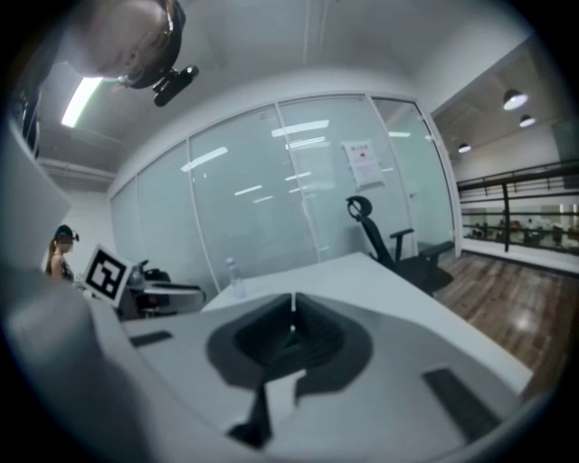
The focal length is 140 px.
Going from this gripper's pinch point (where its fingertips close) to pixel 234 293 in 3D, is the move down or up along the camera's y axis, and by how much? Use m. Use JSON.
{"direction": "down", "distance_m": 0.364}

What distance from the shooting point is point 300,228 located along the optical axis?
1224mm

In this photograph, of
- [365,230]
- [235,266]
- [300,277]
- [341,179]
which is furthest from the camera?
[341,179]

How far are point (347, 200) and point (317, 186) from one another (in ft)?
1.158

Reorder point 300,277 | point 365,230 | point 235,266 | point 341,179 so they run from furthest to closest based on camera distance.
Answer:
point 341,179 → point 365,230 → point 300,277 → point 235,266

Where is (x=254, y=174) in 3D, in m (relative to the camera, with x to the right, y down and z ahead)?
(-0.369, -0.497, 1.214)

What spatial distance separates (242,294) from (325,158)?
4.217ft

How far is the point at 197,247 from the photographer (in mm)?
1268

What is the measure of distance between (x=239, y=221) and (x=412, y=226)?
1.797m

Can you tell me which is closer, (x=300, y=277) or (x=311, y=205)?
(x=300, y=277)

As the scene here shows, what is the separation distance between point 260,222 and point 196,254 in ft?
2.669

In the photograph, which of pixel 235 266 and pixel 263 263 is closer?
pixel 235 266

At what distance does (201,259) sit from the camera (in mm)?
1273

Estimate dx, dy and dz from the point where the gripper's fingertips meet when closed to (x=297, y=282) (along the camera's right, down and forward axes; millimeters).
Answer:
(27, 262, 636)

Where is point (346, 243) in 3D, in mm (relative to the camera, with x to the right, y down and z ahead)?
(490, 153, 1221)

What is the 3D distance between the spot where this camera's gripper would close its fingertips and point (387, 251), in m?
0.842

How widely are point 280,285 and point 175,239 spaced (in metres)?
1.413

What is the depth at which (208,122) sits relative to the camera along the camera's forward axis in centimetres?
123.0

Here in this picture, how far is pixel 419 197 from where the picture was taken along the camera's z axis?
1208 mm

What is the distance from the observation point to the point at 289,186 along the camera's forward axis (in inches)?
47.66

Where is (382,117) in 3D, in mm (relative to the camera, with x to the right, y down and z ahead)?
(1046, -1307, 1170)

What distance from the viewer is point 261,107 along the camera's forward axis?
117.1cm

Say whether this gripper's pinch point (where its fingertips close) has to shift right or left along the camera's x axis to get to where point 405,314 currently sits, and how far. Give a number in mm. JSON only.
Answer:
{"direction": "right", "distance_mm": 333}

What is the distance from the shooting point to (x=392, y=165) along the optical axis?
3.845 feet

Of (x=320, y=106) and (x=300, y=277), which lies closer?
(x=300, y=277)

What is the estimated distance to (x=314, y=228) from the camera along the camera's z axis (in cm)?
122.1

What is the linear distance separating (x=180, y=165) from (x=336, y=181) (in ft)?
5.729
